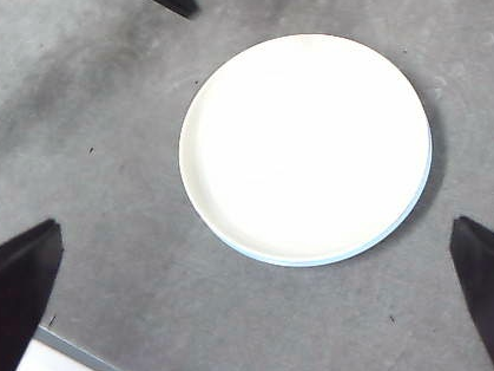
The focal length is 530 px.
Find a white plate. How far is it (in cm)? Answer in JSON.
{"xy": [305, 149], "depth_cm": 45.8}
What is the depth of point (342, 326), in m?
0.374
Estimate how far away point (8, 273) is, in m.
0.100
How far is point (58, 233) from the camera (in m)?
0.121
